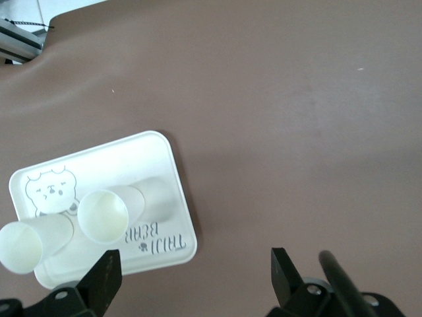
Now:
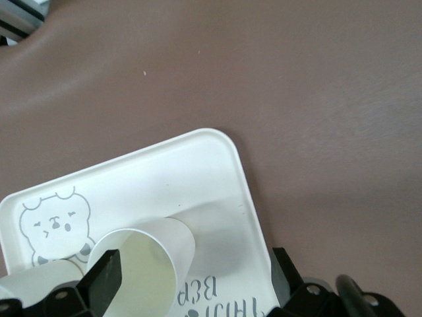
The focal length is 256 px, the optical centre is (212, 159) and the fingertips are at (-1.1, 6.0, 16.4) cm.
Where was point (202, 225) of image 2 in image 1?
[149, 191]
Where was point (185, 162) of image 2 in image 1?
[139, 151]
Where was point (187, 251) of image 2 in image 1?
[139, 206]
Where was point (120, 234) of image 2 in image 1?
[96, 194]
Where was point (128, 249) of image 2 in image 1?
[101, 203]
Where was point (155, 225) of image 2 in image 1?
[119, 190]
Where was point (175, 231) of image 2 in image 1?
[132, 194]
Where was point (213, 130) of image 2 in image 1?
[156, 132]
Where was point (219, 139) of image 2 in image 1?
[159, 137]
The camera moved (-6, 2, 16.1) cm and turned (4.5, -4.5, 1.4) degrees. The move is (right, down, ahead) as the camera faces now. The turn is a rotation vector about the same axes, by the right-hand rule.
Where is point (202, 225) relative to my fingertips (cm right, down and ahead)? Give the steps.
Same point in image 1: (149, 191)
Lens distortion: small
Corrected for the turn = (149, 191) rotated by (-4.5, 4.5, -1.4) degrees = (170, 212)
Disparity in x = 170 - 202 = -32 px
Pixels from centre = 170 - 212 = -42 px
Depth = (focal length · move right - pixels from centre · move ahead) / disparity = (256 · (-6) - (-42) · 16.1) / (-32) = (-1536 - (-676.2)) / (-32) = -859.8 / (-32) = 26.9 cm
Right of the camera = (x - centre x) · depth / focal length = (202 - 212) · 26.9 / 256 = -1.1 cm
Down from the camera = (y - centre y) · depth / focal length = (225 - 159) · 26.9 / 256 = 6.9 cm
Offset = (right, down, depth) - fingertips = (-1.1, 6.9, 26.9) - (-1.1, 6.0, 16.4) = (0.0, 0.9, 10.5) cm
Between the fingers? no
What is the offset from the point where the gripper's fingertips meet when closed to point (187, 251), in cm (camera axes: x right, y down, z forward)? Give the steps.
Same point in image 1: (139, 206)
Lens distortion: small, but there's too little parallax to triangulate reliably
Depth ≈ 23.7 cm
Right of the camera = (x - centre x) · depth / focal length = (187 - 212) · 23.7 / 256 = -2.3 cm
Down from the camera = (y - centre y) · depth / focal length = (251 - 159) · 23.7 / 256 = 8.5 cm
Offset = (right, down, depth) - fingertips = (-2.3, 8.5, 23.7) - (-1.1, 6.0, 16.4) = (-1.2, 2.5, 7.3) cm
Between the fingers? no
